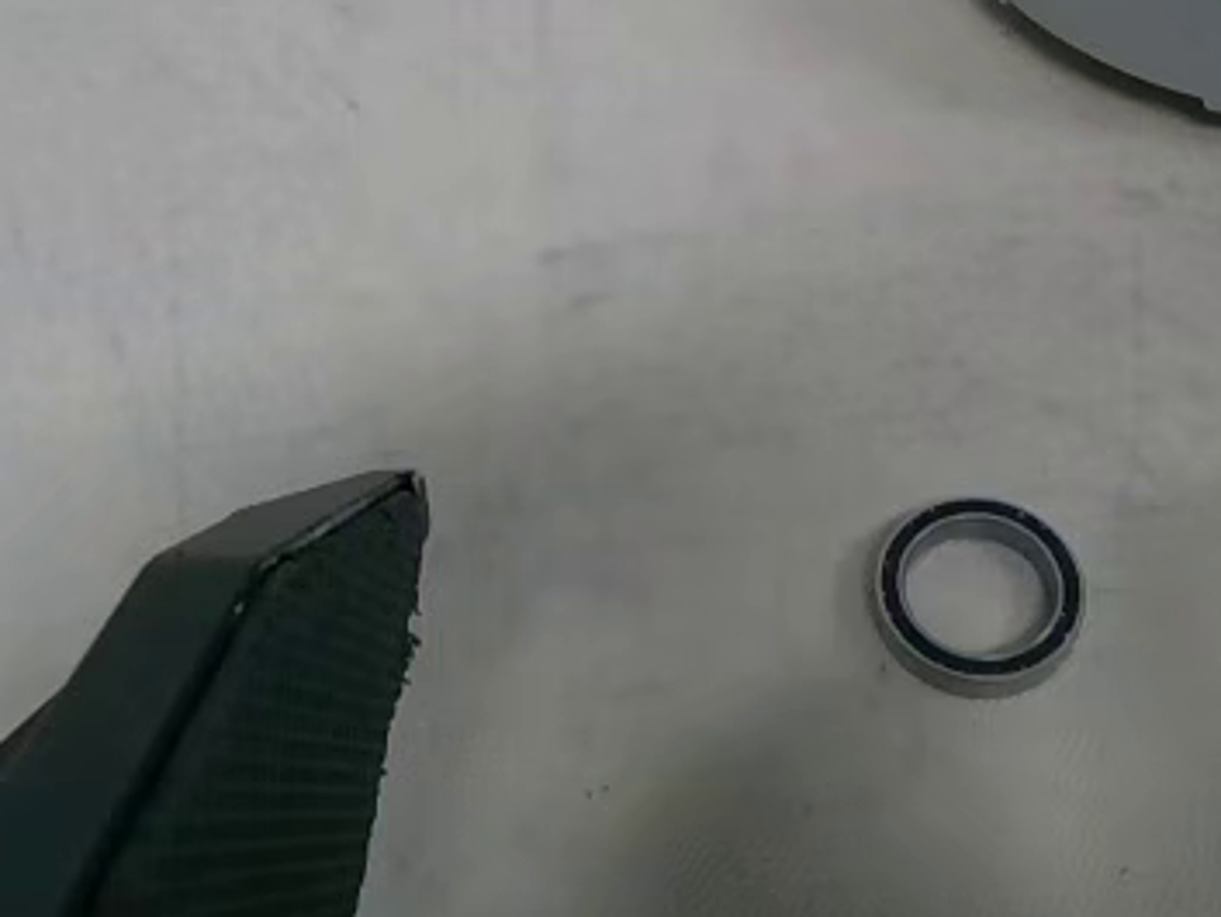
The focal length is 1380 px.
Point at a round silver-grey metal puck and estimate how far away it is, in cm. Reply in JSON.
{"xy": [994, 673], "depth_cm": 12.0}
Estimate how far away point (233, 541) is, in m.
0.081
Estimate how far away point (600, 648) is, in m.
0.125
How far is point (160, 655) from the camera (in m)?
0.070
